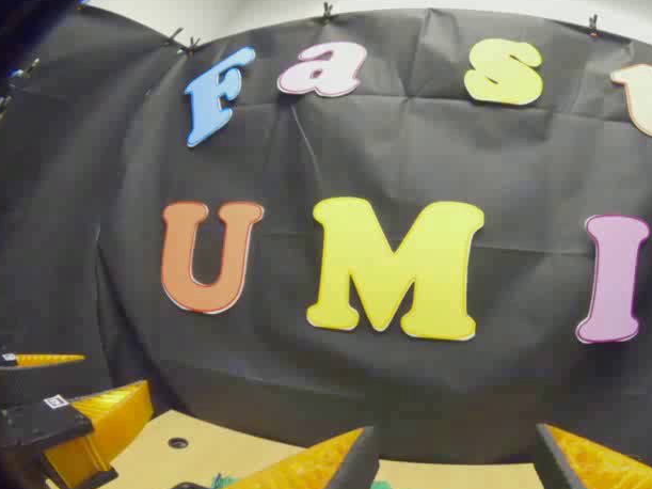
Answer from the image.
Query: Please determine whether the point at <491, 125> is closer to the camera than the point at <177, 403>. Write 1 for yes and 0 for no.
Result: 1
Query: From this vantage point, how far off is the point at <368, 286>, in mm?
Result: approximately 690 millimetres
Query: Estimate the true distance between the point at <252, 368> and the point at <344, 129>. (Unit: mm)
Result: approximately 650 millimetres
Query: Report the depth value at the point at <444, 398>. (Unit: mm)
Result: approximately 613 millimetres
